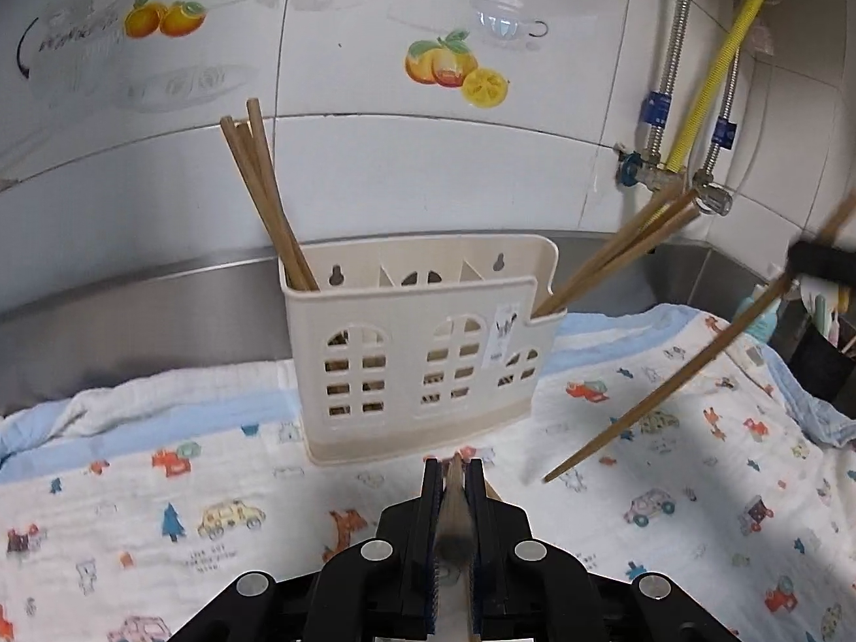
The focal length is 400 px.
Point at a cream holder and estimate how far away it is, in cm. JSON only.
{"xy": [419, 353], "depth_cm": 24.1}
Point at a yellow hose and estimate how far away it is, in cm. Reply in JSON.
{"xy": [705, 98], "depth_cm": 32.9}
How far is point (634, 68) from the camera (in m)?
0.32
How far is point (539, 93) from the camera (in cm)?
31.1
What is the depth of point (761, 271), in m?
0.50
